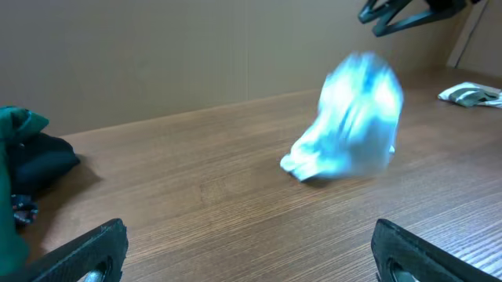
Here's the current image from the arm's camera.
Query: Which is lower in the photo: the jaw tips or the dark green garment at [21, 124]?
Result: the jaw tips
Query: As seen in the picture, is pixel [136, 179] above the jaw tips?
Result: yes
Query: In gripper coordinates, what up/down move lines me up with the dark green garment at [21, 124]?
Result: down: 5.9 cm
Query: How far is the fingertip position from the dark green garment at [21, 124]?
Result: 40.8 cm
